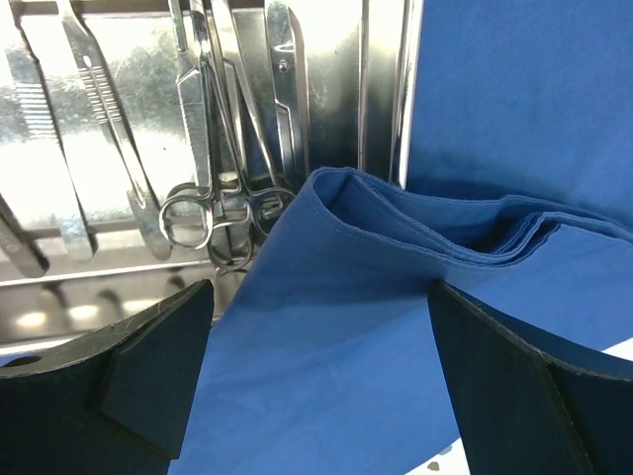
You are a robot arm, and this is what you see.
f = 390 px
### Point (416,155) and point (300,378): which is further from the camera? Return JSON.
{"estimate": "point (300,378)"}

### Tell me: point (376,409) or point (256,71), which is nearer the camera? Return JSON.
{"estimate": "point (256,71)"}

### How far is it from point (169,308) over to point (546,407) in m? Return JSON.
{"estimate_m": 0.095}

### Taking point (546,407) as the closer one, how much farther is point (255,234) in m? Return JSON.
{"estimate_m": 0.128}

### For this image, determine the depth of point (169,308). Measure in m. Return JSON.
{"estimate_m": 0.111}

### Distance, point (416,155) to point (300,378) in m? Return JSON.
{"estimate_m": 0.158}

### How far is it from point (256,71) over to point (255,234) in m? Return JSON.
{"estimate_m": 0.077}

